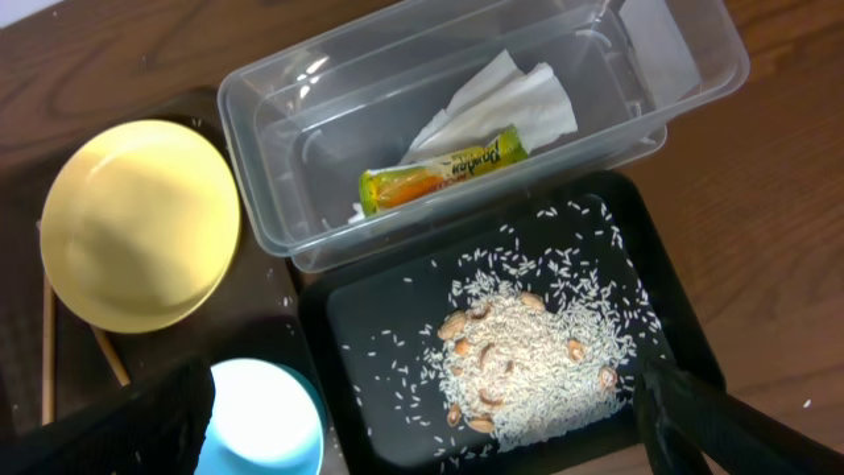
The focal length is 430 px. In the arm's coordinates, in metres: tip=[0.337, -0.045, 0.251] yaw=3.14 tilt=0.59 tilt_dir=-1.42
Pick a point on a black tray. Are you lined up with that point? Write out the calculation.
Black tray: pixel (361, 301)
Going straight down, the gripper lands at: (452, 328)
Gap right in the image: about -0.075 m
Gap up in the image: about 0.021 m
Image right, in the arm's axes = (cos(yaw), sin(yaw)) = (cos(3.14), sin(3.14)) = (-1.000, 0.002)
Image up, in the arm's axes = (-sin(yaw), cos(yaw)) = (-0.002, -1.000)
Move = gap right * image right + gap up * image up = -0.075 * (-1.000, 0.002) + 0.021 * (-0.002, -1.000) = (0.075, -0.021) m
Target = tip + move = (0.337, -0.045) + (0.075, -0.021) = (0.412, -0.066) m
Length of the move = sqrt(0.075^2 + (-0.021)^2) = 0.078 m
Lined up (within 0.02 m)? 0.078 >= 0.02, so no
